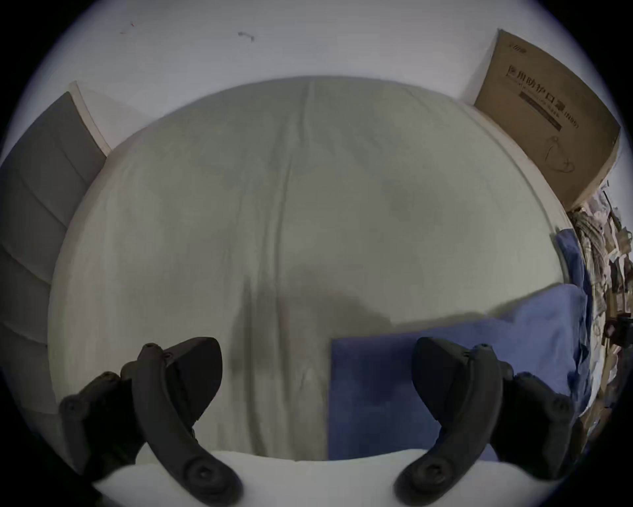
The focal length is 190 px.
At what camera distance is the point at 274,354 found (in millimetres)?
104

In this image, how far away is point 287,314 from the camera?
116mm

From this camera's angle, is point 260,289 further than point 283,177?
No

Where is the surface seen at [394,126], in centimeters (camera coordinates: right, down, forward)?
(12.0, -19.7, 23.0)

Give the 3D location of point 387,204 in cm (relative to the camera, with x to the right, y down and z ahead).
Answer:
(6.3, -4.4, 15.7)

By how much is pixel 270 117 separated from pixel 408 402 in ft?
1.226

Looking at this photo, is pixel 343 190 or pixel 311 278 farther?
pixel 343 190

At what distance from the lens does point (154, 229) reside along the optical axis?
5.89 inches

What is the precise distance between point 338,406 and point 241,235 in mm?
140

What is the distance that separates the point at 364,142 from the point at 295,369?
0.245 m

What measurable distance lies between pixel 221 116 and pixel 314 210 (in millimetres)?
312

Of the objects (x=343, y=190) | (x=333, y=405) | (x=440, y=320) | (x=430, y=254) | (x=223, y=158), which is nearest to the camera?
(x=333, y=405)

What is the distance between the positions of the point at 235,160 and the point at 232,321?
0.177 m

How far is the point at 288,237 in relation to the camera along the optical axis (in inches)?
5.56

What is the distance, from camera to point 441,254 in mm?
134

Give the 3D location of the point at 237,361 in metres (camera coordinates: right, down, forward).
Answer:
(-0.051, 0.069, 0.101)

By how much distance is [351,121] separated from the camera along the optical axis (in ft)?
0.761

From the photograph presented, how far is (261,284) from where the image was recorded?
4.91 inches

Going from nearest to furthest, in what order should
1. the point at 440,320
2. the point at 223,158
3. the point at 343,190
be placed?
1. the point at 440,320
2. the point at 343,190
3. the point at 223,158

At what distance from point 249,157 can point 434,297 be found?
23.2cm

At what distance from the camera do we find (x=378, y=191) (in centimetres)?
16.4

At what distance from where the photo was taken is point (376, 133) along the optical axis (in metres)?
0.216

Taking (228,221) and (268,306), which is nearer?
(268,306)
